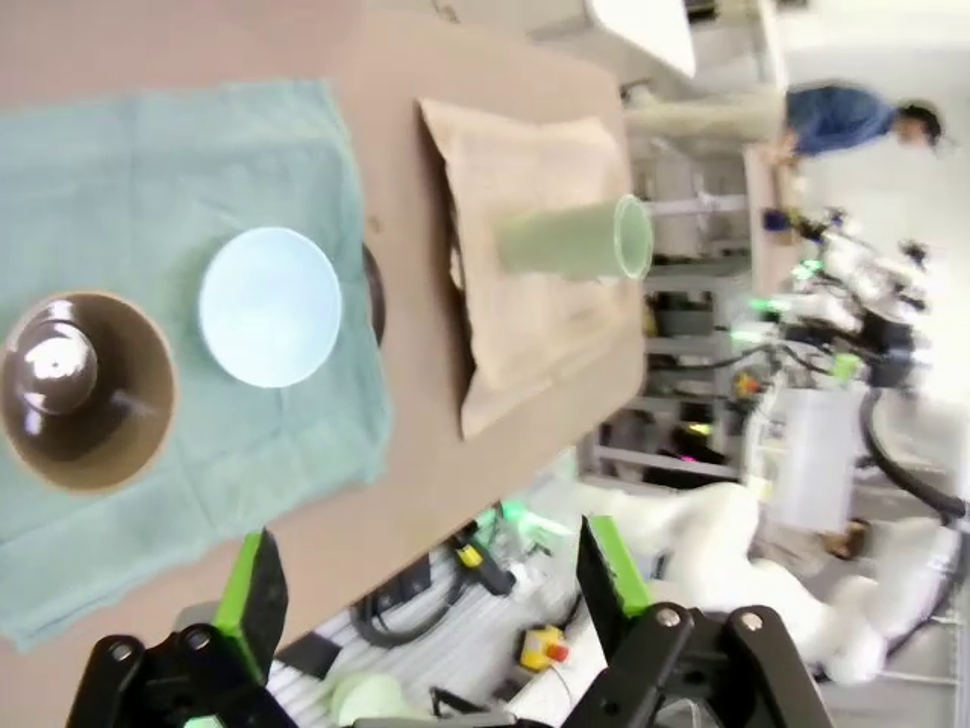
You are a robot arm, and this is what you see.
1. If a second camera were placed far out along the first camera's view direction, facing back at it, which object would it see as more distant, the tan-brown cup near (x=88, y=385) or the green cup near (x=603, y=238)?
The tan-brown cup
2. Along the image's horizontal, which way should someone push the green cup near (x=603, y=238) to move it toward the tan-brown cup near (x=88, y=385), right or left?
Left
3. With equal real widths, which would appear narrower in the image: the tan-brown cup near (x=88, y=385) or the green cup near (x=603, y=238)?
The green cup
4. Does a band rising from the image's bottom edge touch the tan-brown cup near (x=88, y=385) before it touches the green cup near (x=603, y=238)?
Yes
